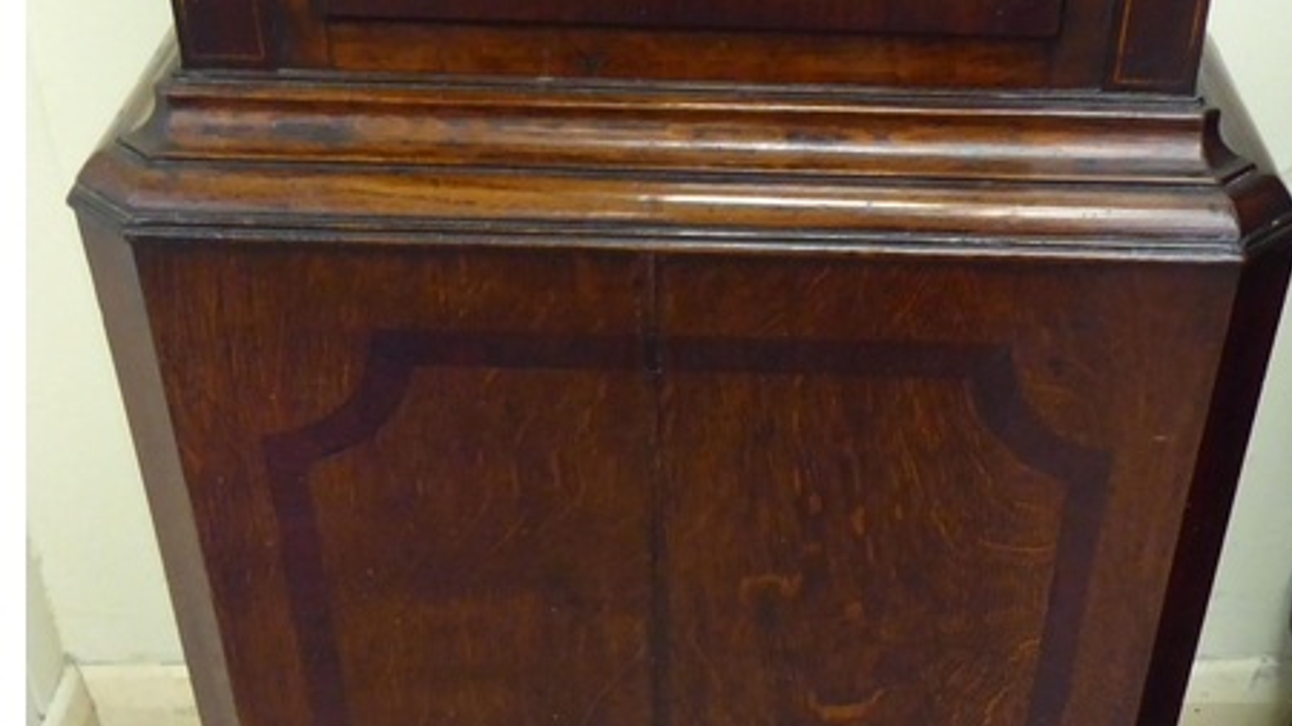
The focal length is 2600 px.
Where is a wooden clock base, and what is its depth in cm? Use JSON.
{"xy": [690, 532], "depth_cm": 117.9}
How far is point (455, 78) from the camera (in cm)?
109.6
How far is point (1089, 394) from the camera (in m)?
1.14
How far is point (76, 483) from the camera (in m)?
1.52
